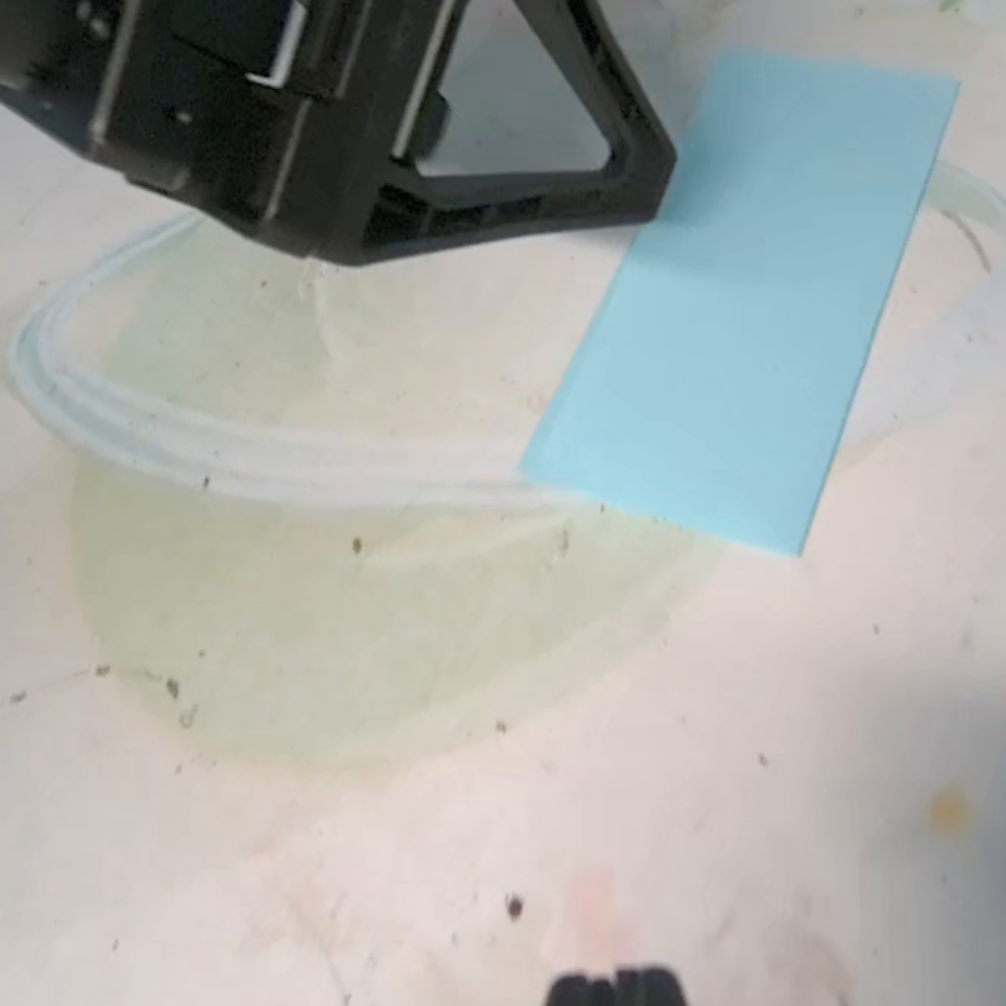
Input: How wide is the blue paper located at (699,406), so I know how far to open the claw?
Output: 2.4 inches
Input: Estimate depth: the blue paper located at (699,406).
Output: 8.4 inches
